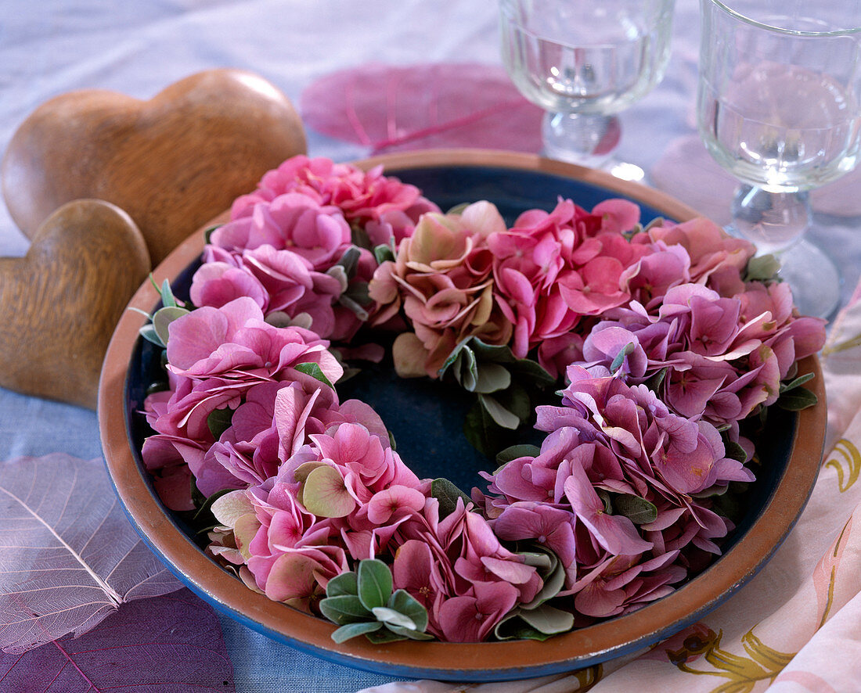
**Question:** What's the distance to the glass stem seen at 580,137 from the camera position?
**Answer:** 764mm

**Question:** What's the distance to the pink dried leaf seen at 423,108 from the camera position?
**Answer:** 834mm

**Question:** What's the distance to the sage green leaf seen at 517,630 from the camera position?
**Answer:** 499mm

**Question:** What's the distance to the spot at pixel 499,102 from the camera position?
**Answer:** 836mm

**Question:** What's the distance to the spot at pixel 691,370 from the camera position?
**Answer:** 543mm

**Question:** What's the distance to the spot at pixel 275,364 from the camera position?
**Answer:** 547mm

